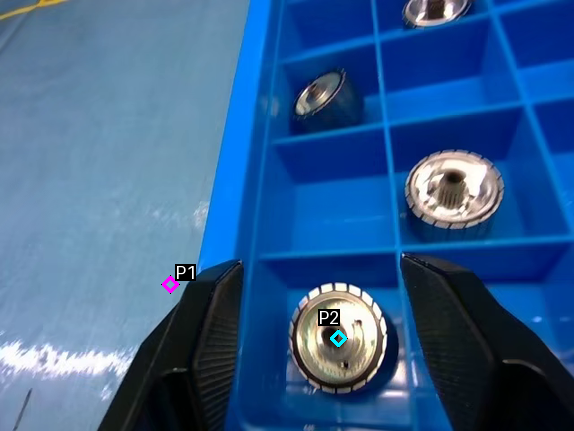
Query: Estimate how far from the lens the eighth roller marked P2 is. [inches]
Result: 5.1 inches.
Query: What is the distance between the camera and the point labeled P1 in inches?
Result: 7.8 inches.
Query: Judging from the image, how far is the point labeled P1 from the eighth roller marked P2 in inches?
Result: 4.3 inches.
